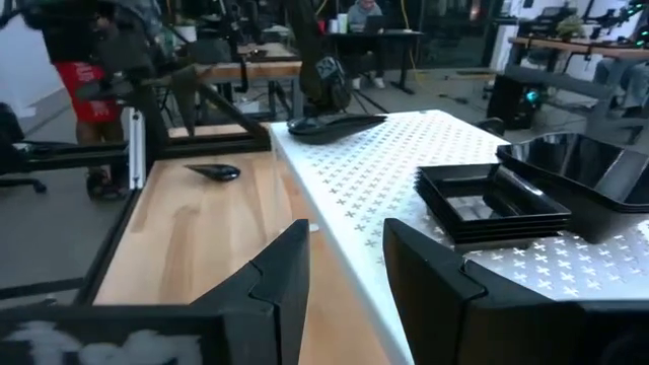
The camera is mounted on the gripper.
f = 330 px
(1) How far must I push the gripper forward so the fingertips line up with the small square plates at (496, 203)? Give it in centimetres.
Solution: For the fingertips to be even with the small square plates at (496, 203), the arm must advance 10.2 centimetres.
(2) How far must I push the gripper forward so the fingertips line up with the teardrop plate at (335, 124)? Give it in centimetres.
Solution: For the fingertips to be even with the teardrop plate at (335, 124), the arm must advance 22.7 centimetres.
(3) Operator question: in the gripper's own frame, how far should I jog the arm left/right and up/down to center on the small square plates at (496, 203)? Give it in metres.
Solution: To center the small square plates at (496, 203) on the tool axis, the gripper moves 0.103 metres to the right and 0.034 metres down.
